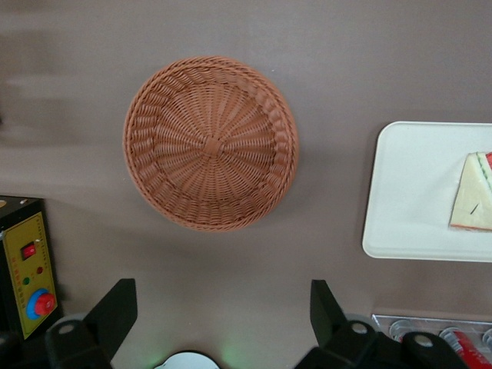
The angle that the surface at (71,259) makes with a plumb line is 90 degrees.
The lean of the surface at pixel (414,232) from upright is 90 degrees.
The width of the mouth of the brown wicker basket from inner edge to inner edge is 273 millimetres.
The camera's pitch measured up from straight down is 17 degrees.
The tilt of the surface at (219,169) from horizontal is 1 degree.
